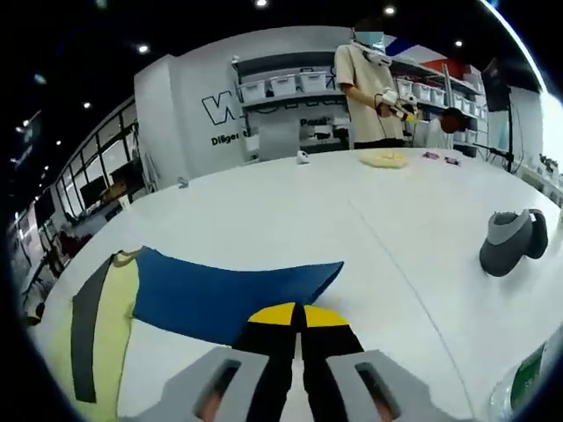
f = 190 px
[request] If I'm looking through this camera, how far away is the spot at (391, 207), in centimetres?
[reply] roughly 35.5 cm
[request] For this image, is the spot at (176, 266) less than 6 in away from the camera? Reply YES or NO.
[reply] NO
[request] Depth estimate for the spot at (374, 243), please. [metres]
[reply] roughly 0.269 m
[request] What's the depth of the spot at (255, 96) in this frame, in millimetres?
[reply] roughly 1691 mm
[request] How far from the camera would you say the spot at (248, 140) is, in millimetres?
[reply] roughly 1884 mm
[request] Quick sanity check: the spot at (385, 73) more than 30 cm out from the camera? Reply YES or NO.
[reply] YES
